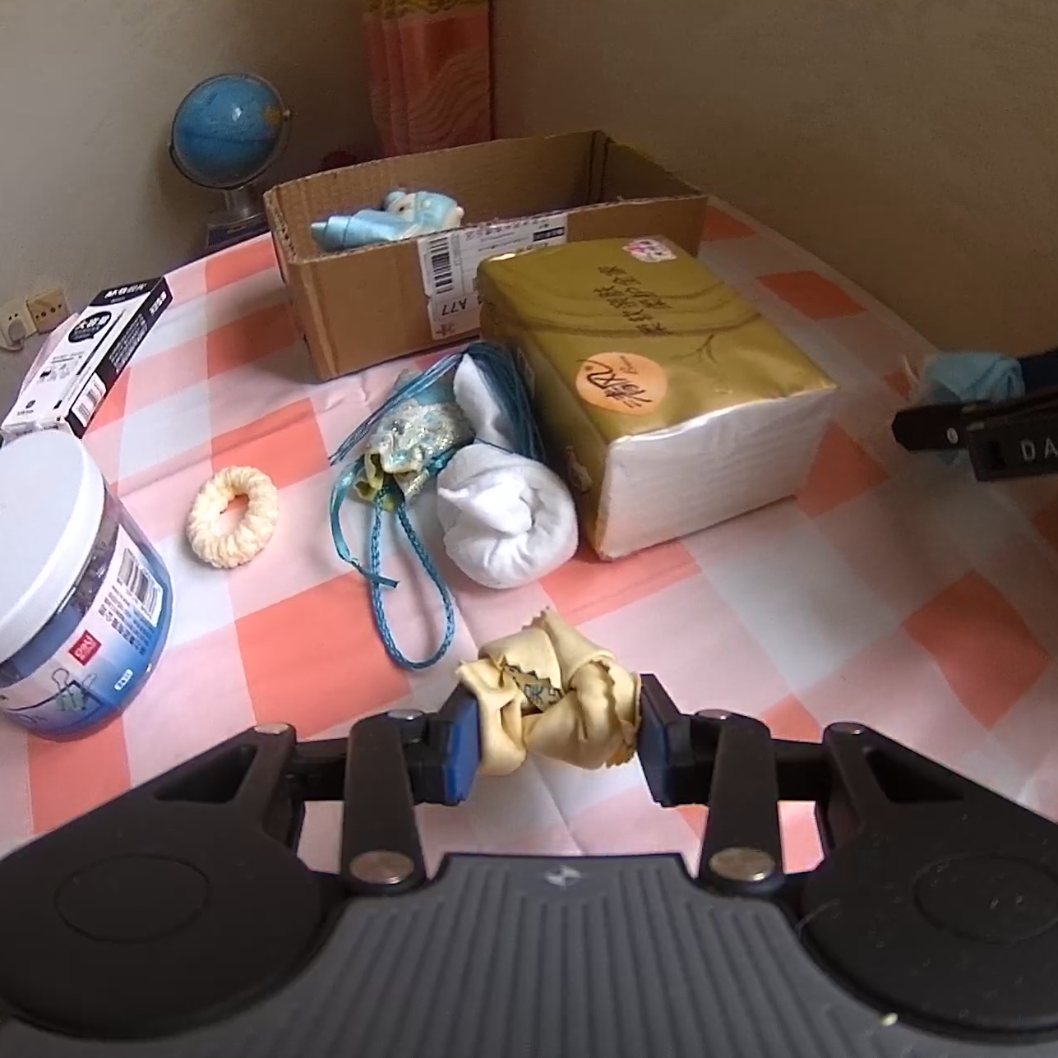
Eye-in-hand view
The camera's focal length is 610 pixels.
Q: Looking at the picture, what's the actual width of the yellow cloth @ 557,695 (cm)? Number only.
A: 3.6
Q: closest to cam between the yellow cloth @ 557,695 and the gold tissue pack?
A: yellow cloth
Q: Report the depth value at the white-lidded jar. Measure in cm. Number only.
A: 13.4
